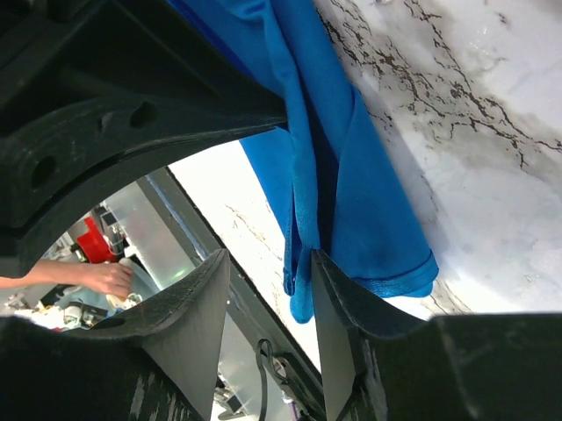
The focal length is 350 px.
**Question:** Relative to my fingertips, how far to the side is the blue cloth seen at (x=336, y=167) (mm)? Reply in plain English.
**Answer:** The off-center distance of the blue cloth from the gripper centerline is 30mm right.

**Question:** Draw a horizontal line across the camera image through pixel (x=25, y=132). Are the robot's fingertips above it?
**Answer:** No.

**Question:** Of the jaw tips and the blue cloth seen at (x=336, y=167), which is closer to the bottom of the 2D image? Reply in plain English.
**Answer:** The jaw tips are nearer the bottom of the 2D image than the blue cloth seen at (x=336, y=167).

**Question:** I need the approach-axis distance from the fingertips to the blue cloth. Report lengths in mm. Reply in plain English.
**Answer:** In the pointing direction, the distance still to close between the jaws and the blue cloth is 33mm.

